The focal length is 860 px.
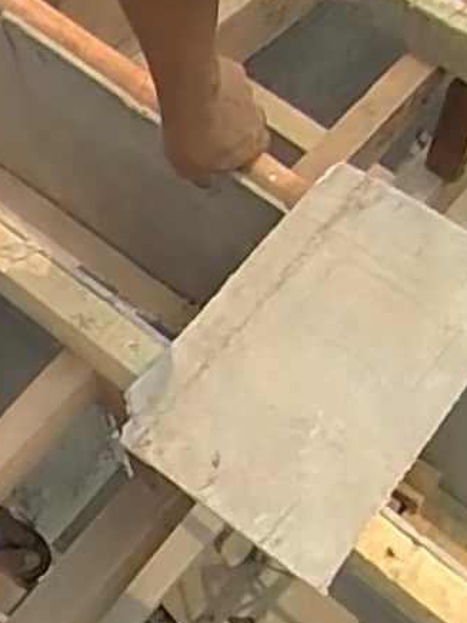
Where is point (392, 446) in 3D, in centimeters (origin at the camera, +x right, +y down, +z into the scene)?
(11.7, 10.0, 62.5)

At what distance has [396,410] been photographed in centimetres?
64.0

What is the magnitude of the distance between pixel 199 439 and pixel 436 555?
191mm

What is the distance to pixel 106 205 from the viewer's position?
3.280 ft

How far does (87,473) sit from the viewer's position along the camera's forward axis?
2.160 meters

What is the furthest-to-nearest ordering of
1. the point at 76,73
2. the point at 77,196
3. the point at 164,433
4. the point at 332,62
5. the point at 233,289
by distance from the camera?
the point at 332,62
the point at 77,196
the point at 76,73
the point at 233,289
the point at 164,433

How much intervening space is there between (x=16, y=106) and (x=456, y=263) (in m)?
0.524

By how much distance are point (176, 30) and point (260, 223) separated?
210 millimetres

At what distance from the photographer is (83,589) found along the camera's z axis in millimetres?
901

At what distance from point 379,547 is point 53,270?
0.338 m

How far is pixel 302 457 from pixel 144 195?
396 mm

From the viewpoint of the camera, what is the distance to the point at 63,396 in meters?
0.720

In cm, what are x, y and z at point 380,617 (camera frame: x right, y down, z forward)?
(15.4, 31.9, 86.2)

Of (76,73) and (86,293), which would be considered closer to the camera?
(86,293)

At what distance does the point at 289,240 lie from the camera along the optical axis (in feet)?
2.355

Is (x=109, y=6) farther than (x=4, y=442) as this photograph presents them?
Yes

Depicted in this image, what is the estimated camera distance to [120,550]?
0.915 m

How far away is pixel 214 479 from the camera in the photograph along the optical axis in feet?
1.993

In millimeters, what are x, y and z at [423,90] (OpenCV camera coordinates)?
(194, -223, 905)

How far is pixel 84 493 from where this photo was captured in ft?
7.008

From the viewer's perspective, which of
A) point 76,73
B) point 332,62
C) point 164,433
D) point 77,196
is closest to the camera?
point 164,433

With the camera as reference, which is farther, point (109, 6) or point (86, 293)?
point (109, 6)

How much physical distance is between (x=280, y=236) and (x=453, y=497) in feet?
1.185
